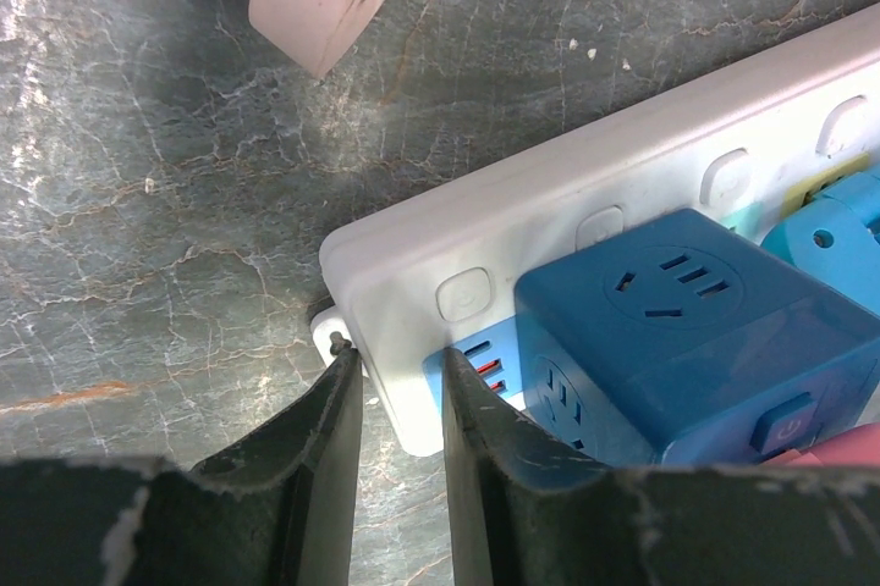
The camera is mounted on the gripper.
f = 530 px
### Figure out whether the blue cube at (705,360) lies left or right of the hand.
Right

### On which side, left or right, of the fingers is the pink plug at (879,444)?
Right

